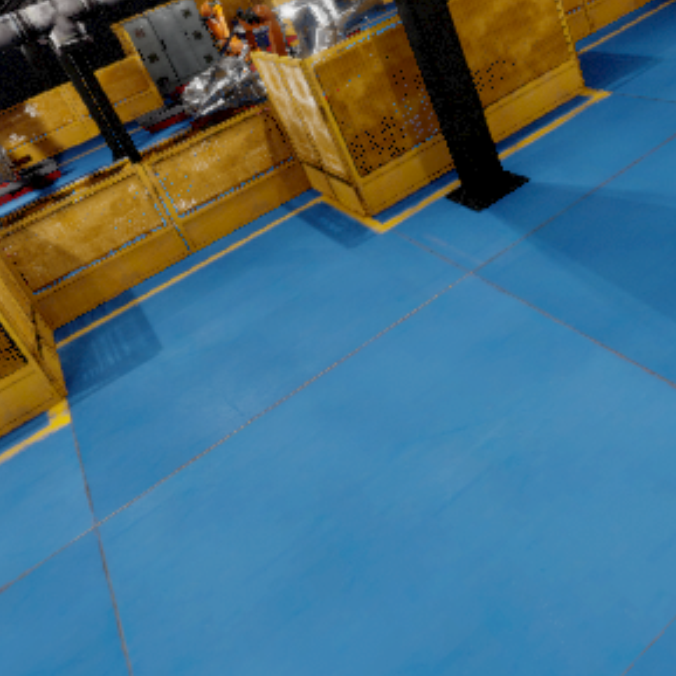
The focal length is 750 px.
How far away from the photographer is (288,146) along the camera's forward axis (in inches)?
440

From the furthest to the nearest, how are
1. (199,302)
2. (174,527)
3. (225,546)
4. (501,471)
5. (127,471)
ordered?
1. (199,302)
2. (127,471)
3. (174,527)
4. (225,546)
5. (501,471)

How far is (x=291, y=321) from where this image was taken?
8569 millimetres

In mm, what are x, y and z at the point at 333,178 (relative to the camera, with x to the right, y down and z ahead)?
(-44, -2229, 10325)

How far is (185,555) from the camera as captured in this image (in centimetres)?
644

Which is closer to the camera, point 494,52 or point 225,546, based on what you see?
point 225,546

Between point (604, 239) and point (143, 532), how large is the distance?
4.84 metres

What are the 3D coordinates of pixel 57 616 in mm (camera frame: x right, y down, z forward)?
(-1952, 1916, 6560)

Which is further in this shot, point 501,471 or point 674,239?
point 674,239

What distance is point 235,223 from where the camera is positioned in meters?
11.4

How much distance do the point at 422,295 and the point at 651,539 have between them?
3.77 m

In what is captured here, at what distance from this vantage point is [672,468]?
4938 millimetres

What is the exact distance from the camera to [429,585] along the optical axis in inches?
204

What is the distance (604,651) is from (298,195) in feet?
27.7

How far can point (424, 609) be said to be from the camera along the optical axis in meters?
5.08

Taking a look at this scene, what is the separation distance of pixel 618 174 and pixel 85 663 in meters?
6.61

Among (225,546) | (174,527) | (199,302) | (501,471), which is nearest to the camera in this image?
(501,471)

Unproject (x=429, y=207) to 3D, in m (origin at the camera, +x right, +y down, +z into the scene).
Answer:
(1.18, -1.69, 9.45)

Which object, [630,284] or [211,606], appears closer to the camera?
[211,606]

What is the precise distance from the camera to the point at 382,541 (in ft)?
18.5

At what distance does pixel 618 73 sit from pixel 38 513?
9180 mm

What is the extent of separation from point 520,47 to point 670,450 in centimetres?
681

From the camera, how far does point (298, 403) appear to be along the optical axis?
734 cm
